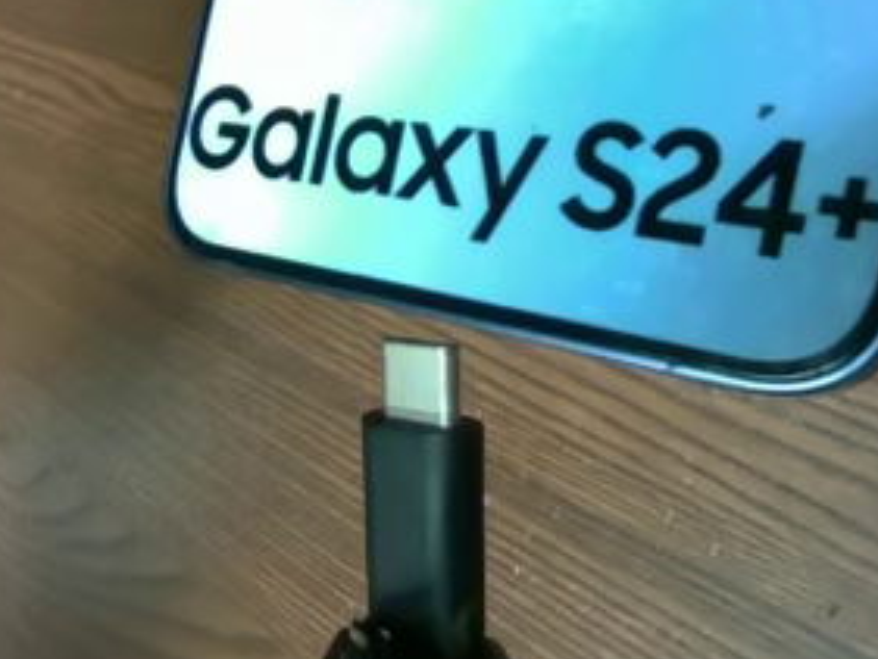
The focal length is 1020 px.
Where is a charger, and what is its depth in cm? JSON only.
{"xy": [429, 507], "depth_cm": 8.8}
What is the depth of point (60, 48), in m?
0.398
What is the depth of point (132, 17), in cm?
36.7
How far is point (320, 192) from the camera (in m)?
0.096
